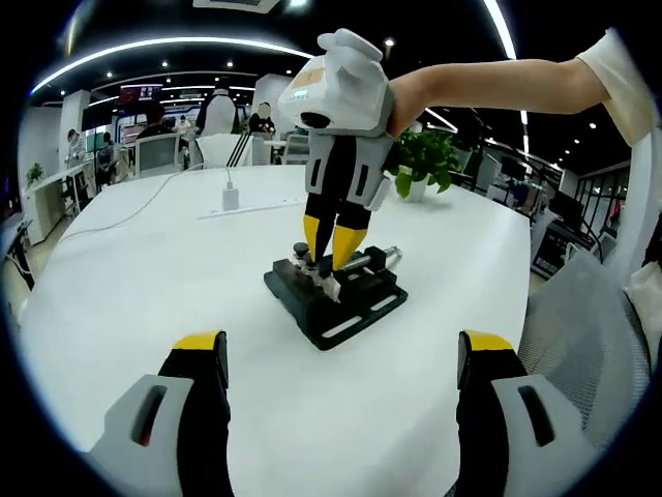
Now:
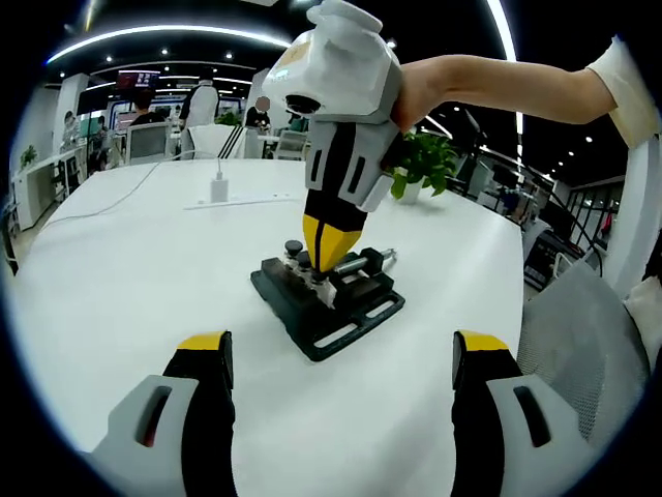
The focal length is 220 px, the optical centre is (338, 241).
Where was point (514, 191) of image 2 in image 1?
[523, 182]
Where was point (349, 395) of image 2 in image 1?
[353, 381]
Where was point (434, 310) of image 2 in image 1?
[438, 302]
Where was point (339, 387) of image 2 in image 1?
[345, 374]
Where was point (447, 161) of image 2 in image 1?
[450, 157]
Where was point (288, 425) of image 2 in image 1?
[297, 408]
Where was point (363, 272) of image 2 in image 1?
[368, 269]
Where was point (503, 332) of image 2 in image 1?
[507, 323]
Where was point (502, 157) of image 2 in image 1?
[508, 149]
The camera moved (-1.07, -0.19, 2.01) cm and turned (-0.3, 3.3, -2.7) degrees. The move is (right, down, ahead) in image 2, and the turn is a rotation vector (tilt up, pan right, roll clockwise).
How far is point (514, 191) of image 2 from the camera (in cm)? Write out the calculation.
In image 1: (523, 182)
Lens distortion: too large to triangulate
Estimated depth: about 337.4 cm
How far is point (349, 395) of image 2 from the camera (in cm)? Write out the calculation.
In image 1: (353, 381)
Lens distortion: too large to triangulate
Estimated depth: about 14.9 cm
